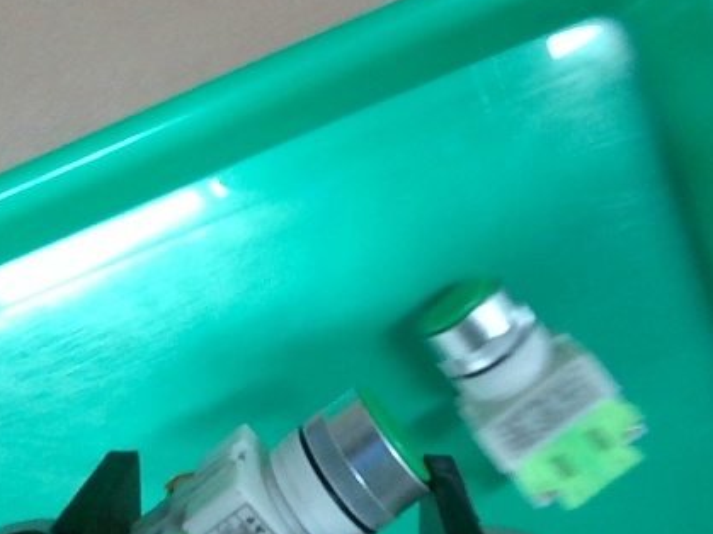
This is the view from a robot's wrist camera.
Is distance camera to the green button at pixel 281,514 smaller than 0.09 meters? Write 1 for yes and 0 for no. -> 0
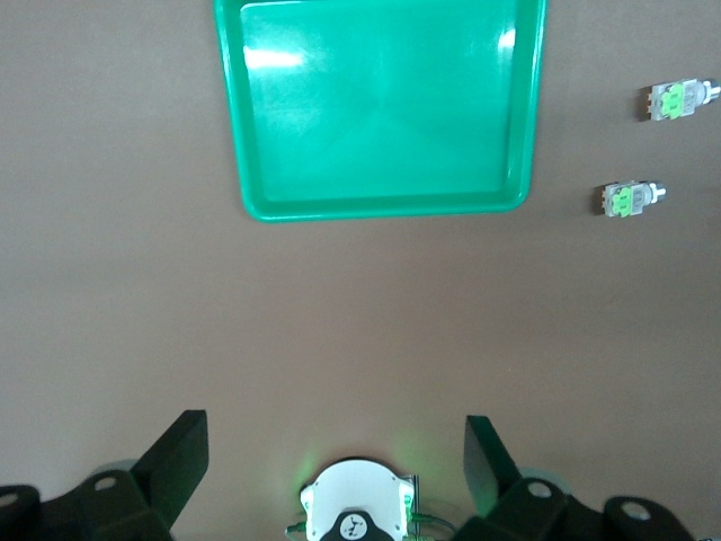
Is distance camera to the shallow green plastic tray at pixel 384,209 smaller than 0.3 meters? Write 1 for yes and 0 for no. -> 0
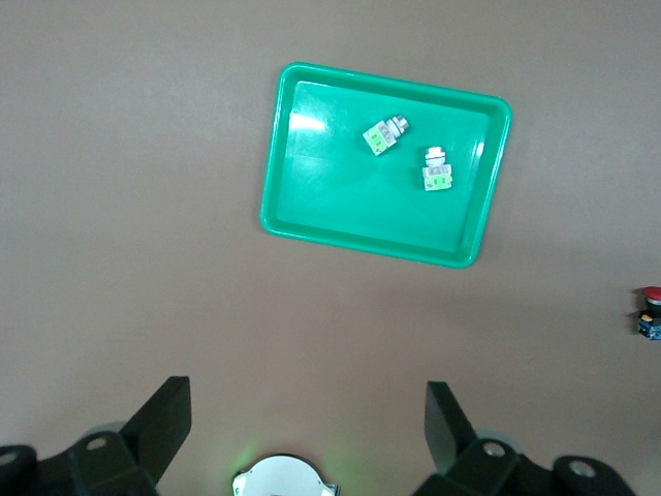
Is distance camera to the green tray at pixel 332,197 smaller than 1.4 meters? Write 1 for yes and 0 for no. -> 1
